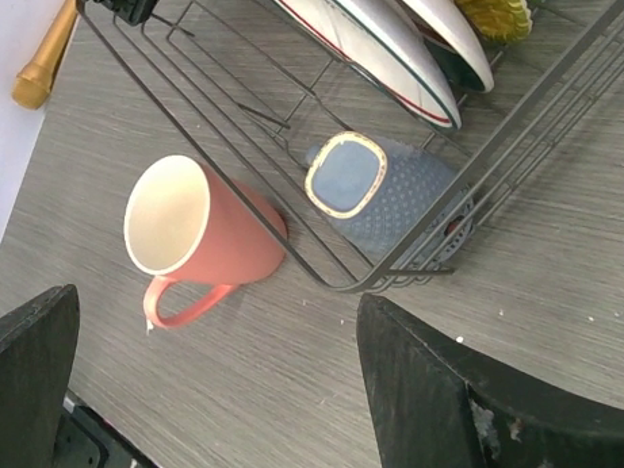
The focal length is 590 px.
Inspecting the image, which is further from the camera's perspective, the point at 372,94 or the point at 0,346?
the point at 372,94

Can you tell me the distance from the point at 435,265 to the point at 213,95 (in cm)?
28.8

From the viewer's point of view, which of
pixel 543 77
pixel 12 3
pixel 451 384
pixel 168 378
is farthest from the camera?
pixel 12 3

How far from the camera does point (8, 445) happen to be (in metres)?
0.096

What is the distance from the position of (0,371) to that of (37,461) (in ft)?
0.098

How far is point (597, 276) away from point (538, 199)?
0.177ft

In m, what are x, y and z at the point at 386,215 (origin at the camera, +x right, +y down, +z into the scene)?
(0.035, -0.009, 0.299)

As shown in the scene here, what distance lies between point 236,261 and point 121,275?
204 millimetres

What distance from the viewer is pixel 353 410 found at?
392 mm

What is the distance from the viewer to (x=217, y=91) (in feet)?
1.752

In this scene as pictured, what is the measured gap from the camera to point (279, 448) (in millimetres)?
414

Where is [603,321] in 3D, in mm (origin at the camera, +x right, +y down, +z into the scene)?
(149, 46, 328)

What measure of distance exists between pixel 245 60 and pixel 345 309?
24.9 cm

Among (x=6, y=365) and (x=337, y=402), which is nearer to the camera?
(x=6, y=365)

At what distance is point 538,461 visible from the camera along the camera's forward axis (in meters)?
0.068

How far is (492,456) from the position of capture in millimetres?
79

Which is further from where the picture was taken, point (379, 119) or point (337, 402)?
point (379, 119)

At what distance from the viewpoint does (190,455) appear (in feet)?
1.501

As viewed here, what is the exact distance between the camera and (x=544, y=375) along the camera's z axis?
1.107 ft

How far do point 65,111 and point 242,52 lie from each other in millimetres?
285

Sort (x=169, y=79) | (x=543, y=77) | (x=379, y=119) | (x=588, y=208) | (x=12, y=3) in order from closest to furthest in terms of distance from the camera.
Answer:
(x=543, y=77) → (x=588, y=208) → (x=379, y=119) → (x=169, y=79) → (x=12, y=3)

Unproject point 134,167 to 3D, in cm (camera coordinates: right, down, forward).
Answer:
(-18.2, -6.8, 57.9)

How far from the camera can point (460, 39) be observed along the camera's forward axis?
0.270 m
